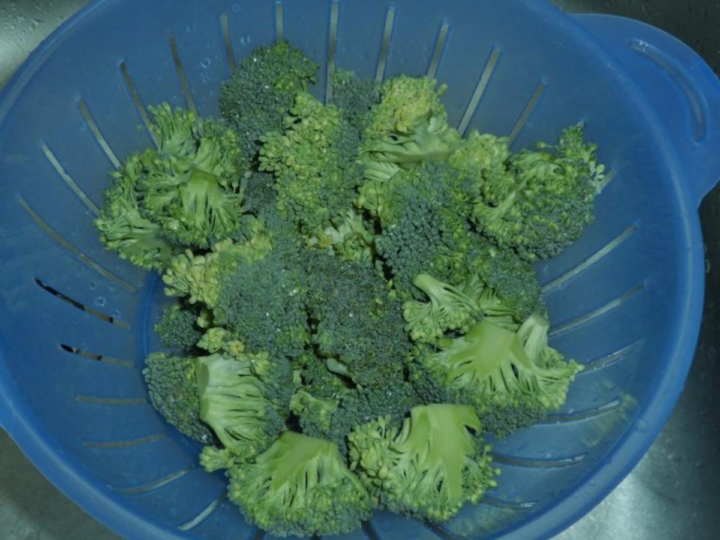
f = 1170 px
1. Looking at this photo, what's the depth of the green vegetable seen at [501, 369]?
I'd say 45.8 centimetres.
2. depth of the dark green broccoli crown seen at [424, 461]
Roughly 44.7 centimetres.
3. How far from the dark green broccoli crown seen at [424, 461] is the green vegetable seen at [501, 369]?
That's roughly 4.7 centimetres.
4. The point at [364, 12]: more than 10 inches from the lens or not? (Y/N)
Y.
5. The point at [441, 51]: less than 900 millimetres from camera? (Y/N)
Y.
